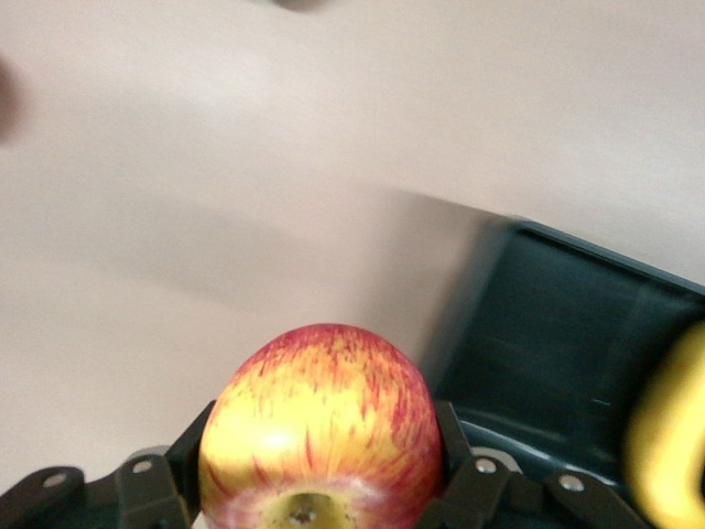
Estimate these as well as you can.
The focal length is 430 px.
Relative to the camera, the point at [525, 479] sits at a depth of eleven centimetres.
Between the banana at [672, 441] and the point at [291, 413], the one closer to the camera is the point at [291, 413].
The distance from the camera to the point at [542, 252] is thirty-two centimetres.
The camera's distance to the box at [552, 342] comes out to thirty-four centimetres.
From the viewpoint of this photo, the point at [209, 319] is thirty-eight centimetres away.
